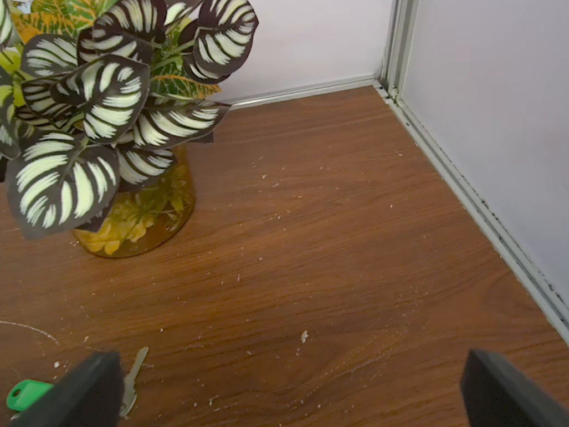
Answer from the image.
Along the gripper's pointing direction, the potted plant at (55, 98) lies ahead of the fingertips by 146 millimeters.
Measured left/right from the fingertips, the potted plant at (55, 98) sits 132 millimeters left.
Relative to where the jaws point in the wrist view, the potted plant at (55, 98) is 22 millimeters up.
